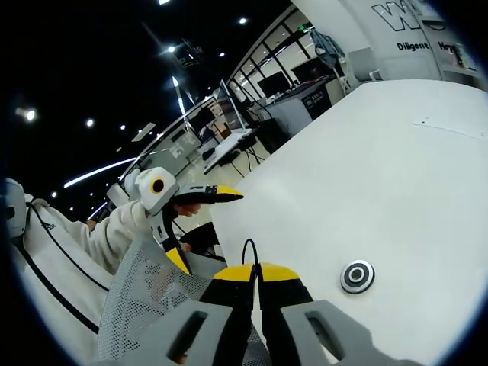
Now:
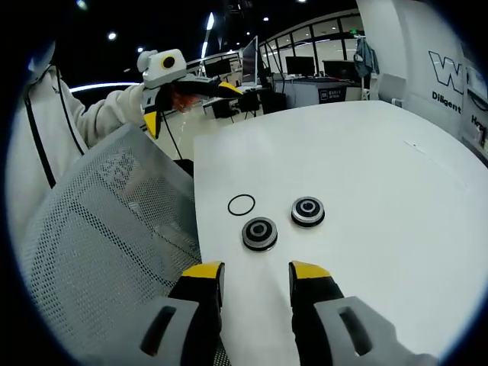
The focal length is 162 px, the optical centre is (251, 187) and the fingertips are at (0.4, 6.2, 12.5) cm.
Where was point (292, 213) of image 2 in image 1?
[342, 284]
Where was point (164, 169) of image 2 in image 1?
[192, 268]
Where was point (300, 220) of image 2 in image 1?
[352, 292]
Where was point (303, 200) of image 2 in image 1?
[349, 267]
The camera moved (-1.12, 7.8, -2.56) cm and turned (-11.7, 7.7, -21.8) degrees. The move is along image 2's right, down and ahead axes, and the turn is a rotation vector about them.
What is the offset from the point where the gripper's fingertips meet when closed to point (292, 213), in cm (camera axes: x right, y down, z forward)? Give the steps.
Match in image 1: (342, 284)
Lens distortion: too large to triangulate
Depth by eye ≈ 19.9 cm
Right of the camera ≈ 5.2 cm
Down from the camera ≈ 3.2 cm
From the fingertips = (right, down, depth) - fingertips = (5.2, 3.2, 19.9) - (0.4, 6.2, 12.5) = (4.8, -3.0, 7.4) cm
Between the fingers? no
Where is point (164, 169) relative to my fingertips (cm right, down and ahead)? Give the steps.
Match in image 1: (192, 268)
Lens distortion: too large to triangulate
Depth by eye ≈ 28.5 cm
Right of the camera ≈ -17.2 cm
Down from the camera ≈ -3.5 cm
From the fingertips = (right, down, depth) - fingertips = (-17.2, -3.5, 28.5) - (0.4, 6.2, 12.5) = (-17.6, -9.7, 16.0) cm
Between the fingers? no
